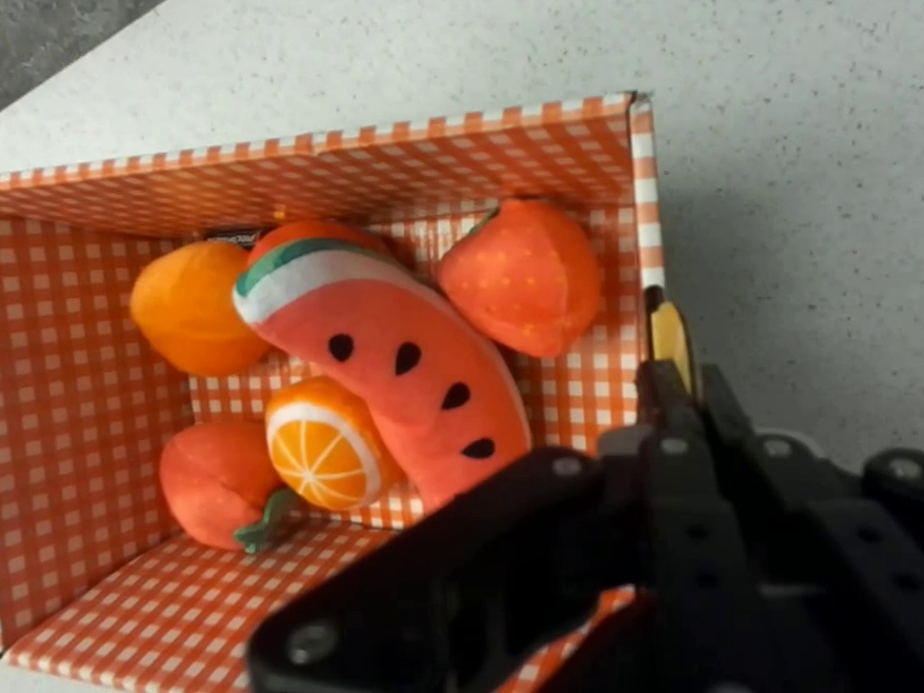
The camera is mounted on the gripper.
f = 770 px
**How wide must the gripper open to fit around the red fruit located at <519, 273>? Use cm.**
4.8 cm

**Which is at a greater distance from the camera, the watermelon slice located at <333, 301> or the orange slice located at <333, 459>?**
The orange slice

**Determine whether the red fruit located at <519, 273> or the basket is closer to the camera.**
The red fruit

